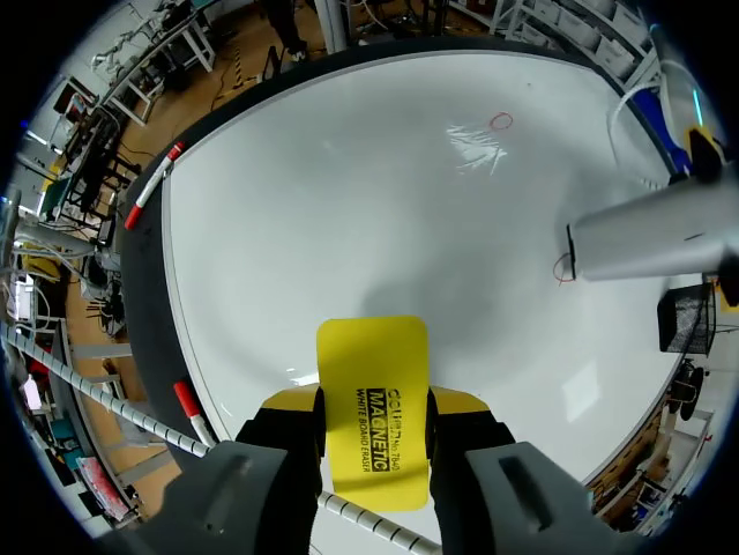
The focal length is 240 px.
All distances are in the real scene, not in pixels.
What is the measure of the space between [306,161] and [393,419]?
205 millimetres

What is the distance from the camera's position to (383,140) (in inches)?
7.47

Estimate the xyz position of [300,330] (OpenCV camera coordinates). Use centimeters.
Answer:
(-5.5, 3.5, 17.2)

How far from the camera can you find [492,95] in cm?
19.3

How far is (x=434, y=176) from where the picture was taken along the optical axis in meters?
0.182

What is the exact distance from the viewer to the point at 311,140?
19.5cm

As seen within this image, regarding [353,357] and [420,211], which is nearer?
[353,357]

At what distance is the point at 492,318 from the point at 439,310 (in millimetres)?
42

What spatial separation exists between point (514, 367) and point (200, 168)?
1.211ft

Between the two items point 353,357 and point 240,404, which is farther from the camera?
point 240,404

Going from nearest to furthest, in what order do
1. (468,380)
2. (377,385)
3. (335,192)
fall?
1. (377,385)
2. (468,380)
3. (335,192)

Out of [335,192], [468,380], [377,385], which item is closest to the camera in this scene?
[377,385]

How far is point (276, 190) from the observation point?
189 millimetres

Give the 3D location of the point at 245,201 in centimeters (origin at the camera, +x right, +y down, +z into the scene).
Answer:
(-11.9, -7.4, 19.0)

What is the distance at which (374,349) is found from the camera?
0.100 meters

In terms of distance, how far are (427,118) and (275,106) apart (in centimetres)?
17.1

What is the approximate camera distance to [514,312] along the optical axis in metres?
0.165

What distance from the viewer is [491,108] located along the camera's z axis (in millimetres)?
191

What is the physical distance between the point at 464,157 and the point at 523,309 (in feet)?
0.448

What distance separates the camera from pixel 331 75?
0.209 meters

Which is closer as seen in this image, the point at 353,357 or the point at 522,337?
the point at 353,357

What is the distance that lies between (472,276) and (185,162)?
0.346 m

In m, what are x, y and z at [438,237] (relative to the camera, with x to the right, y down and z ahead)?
(0.047, -0.034, 0.175)
